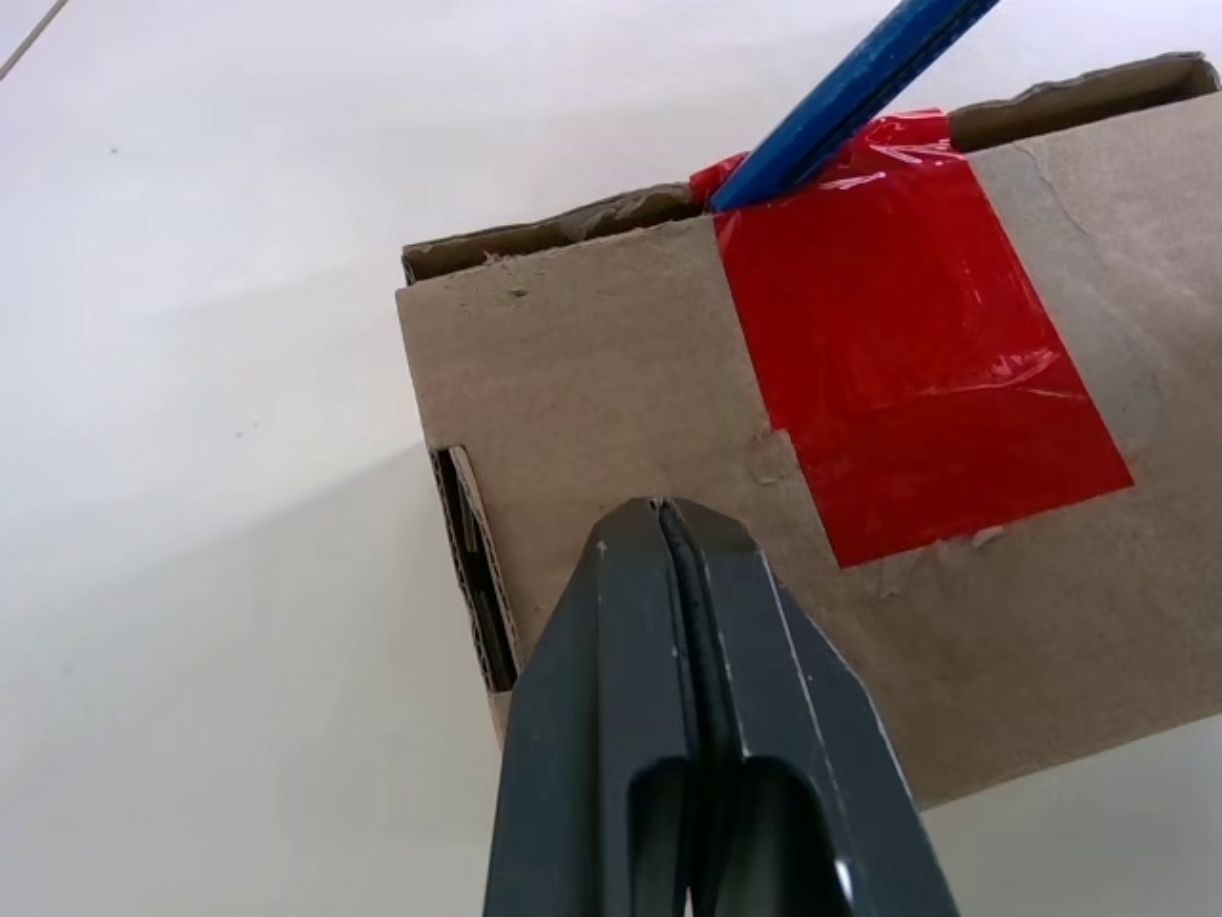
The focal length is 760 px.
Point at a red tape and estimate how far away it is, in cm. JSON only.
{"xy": [900, 373], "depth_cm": 10.9}
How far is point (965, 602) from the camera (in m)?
0.099
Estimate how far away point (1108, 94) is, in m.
0.128
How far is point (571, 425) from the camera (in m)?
0.107
